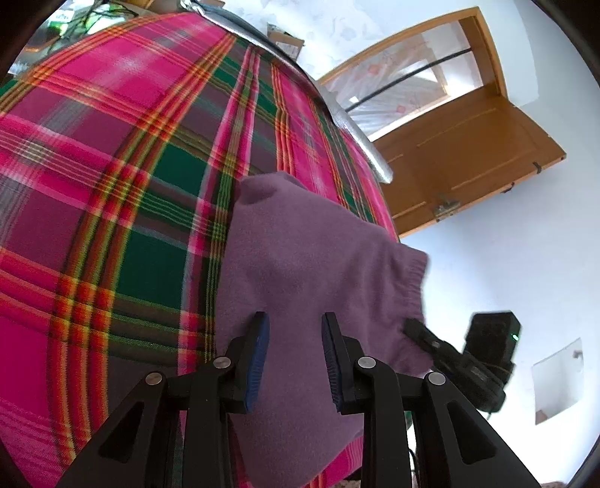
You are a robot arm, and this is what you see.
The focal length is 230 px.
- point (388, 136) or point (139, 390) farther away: point (388, 136)
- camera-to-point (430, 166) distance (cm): 131.4
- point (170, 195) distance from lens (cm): 12.5
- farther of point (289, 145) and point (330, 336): point (289, 145)
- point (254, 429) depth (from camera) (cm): 10.0
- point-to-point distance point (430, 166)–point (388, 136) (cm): 59.2
